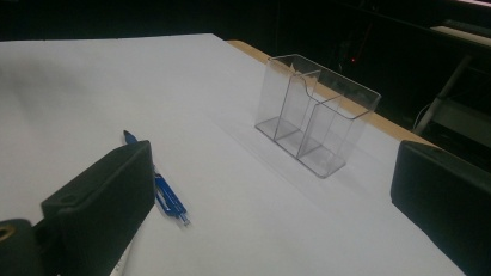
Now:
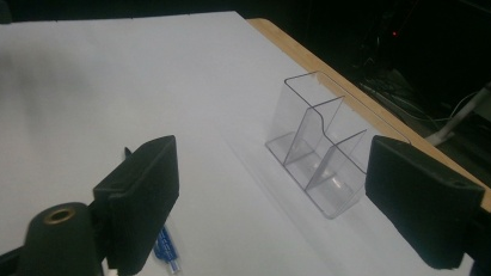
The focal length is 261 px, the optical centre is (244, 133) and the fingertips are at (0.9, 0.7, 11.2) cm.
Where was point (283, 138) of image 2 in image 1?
[270, 121]
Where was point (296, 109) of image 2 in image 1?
[278, 94]
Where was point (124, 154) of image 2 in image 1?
[124, 137]
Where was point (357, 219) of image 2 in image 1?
[346, 177]
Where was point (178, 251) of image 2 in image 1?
[185, 207]
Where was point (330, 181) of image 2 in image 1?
[318, 149]
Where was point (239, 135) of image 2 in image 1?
[229, 121]
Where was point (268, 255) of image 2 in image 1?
[271, 208]
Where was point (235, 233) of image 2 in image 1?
[238, 193]
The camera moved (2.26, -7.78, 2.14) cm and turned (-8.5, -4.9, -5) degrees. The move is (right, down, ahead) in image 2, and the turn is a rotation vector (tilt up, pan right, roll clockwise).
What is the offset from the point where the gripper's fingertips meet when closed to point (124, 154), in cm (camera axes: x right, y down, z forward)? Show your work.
In image 1: (124, 137)
Lens distortion: small
Corrected for the turn = (124, 137) rotated by (8.5, 4.9, 5) degrees = (151, 89)
Disparity in y = 89 - 154 = -65 px
Pixels from centre = 89 - 133 = -44 px
Depth = (focal length * move down - pixels from centre * move ahead) / disparity = (261 * (-7.78) - (-44) * 2.14) / (-65) = (-2030.58 - (-94.16)) / (-65) = -1936.42 / (-65) = 29.8 cm
Right of the camera = (x - centre x) * depth / focal length = (124 - 244) * 29.8 / 261 = -13.7 cm
Down from the camera = (y - centre y) * depth / focal length = (154 - 133) * 29.8 / 261 = 2.4 cm
From the fingertips = (right, down, depth) - fingertips = (-13.7, 2.4, 29.8) - (0.9, 0.7, 11.2) = (-14.6, 1.7, 18.6) cm
Between the fingers? no
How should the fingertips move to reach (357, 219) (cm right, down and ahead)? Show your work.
In image 1: (346, 177)
Lens distortion: small
Corrected for the turn = (346, 177) rotated by (8.5, 4.9, 5) degrees = (368, 149)
Disparity in y = 149 - 219 = -70 px
Pixels from centre = 149 - 133 = 16 px
Depth = (focal length * move down - pixels from centre * move ahead) / disparity = (261 * (-7.78) - 16 * 2.14) / (-70) = (-2030.58 - 34.24) / (-70) = -2064.82 / (-70) = 29.5 cm
Right of the camera ~ 12.9 cm
Down from the camera ~ 9.7 cm
From the fingertips = (right, down, depth) - fingertips = (12.9, 9.7, 29.5) - (0.9, 0.7, 11.2) = (12.0, 9.0, 18.3) cm
Between the fingers? no
